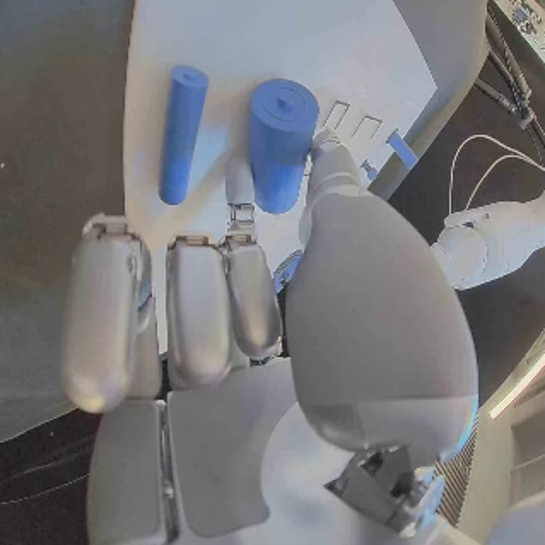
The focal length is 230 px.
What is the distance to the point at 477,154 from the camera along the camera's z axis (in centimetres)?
49.3

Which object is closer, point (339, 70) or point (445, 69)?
point (339, 70)

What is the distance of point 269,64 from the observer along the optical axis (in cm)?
8.7

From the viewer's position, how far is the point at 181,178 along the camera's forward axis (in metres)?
0.090

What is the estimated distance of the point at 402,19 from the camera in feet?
0.349

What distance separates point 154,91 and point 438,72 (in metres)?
0.344

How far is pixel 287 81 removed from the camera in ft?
0.310

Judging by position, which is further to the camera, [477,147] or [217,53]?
[477,147]

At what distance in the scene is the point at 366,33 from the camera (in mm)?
102

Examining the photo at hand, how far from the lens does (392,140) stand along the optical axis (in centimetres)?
23.4

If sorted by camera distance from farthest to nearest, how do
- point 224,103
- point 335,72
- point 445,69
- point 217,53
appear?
point 445,69 > point 335,72 > point 224,103 > point 217,53

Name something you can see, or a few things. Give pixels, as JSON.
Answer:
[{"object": "thick blue cylinder", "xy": [279, 140]}]

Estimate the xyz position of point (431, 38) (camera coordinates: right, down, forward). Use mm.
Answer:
(158, -179, 142)

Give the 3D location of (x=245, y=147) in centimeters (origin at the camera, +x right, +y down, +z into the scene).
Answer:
(-1.6, -5.6, 12.1)

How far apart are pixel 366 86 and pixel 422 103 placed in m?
0.194

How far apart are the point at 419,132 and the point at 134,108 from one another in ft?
1.577

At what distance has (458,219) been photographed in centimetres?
30.9

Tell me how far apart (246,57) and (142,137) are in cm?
5.2
